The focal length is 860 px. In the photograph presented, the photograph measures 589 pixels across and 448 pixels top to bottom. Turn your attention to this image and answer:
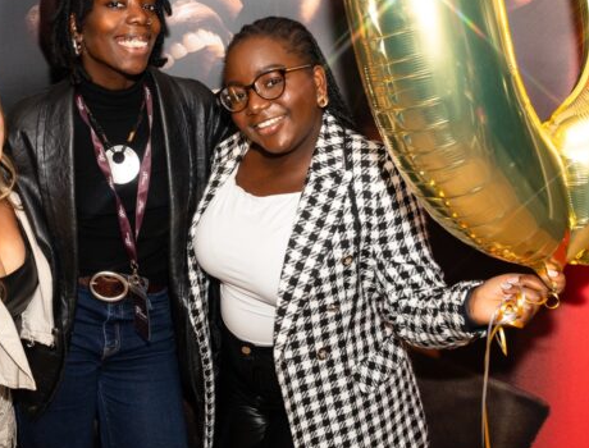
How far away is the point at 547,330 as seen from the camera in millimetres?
2178

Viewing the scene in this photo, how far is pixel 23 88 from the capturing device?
1940mm

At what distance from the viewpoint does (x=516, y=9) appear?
203 centimetres

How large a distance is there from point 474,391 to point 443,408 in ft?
0.29

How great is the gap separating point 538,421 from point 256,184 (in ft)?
3.32

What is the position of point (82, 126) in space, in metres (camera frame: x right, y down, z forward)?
(-0.44, -0.21, 1.75)

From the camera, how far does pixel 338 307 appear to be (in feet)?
5.38

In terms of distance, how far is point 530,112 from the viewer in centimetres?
142

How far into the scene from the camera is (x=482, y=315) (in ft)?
5.09

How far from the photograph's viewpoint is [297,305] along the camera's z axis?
1593 millimetres

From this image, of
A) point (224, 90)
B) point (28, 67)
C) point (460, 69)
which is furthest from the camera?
point (28, 67)

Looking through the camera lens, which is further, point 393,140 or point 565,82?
point 565,82

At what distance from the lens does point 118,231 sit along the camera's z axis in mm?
1775

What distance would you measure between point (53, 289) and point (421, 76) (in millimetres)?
876

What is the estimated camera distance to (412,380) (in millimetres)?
1842

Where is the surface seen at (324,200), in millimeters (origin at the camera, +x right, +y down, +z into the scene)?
(52, -44, 1595)

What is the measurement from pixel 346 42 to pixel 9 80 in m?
0.80

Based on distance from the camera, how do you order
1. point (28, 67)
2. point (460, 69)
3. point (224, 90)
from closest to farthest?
point (460, 69), point (224, 90), point (28, 67)

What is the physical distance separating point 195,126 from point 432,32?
0.70 m

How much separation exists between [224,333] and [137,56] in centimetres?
60

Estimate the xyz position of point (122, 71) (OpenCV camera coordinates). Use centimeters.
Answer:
(-35, -31, 171)

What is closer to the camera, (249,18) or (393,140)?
(393,140)
